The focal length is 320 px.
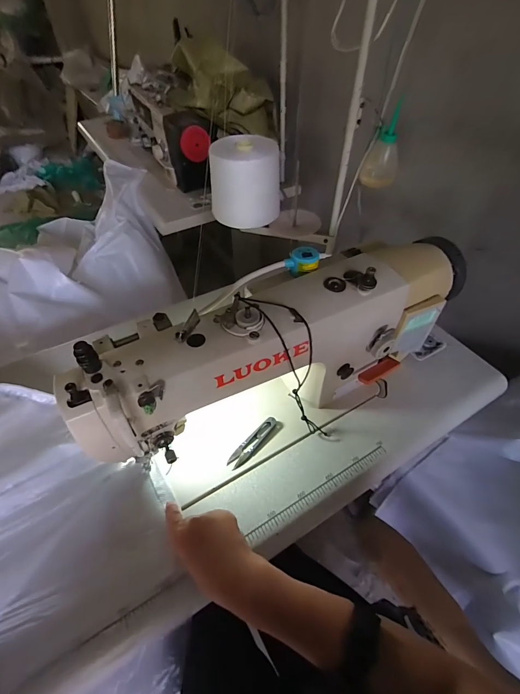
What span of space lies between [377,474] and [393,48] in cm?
69.8

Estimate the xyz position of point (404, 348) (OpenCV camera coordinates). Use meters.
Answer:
(0.249, 0.003, 0.559)

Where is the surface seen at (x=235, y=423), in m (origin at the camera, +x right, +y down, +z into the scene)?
(-0.042, 0.129, 0.546)

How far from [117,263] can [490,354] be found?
3.576 ft

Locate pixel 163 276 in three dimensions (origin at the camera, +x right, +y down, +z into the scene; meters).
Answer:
(-0.304, -0.220, 1.020)

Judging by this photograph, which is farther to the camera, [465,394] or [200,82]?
[200,82]

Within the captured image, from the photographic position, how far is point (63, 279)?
2.961ft

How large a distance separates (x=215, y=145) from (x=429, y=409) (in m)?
0.694

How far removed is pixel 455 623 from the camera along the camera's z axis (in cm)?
85.1

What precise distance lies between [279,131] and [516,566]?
4.252 feet

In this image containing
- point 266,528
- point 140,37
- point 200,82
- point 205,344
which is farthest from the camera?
point 140,37

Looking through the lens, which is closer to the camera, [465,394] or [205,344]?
[205,344]

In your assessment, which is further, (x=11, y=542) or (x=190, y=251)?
(x=190, y=251)

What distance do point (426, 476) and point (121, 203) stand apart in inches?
46.65

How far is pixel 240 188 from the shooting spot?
2.395 ft

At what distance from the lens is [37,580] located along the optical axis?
38.5cm

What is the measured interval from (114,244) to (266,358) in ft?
2.818

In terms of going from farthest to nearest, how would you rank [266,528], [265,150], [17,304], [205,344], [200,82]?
[200,82]
[17,304]
[265,150]
[266,528]
[205,344]

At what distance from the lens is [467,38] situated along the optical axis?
634 millimetres

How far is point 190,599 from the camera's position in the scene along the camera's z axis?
1.280 ft

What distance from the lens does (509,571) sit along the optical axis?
62.3cm

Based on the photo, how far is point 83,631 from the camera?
36.6cm

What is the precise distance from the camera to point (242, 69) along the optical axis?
100.4 centimetres
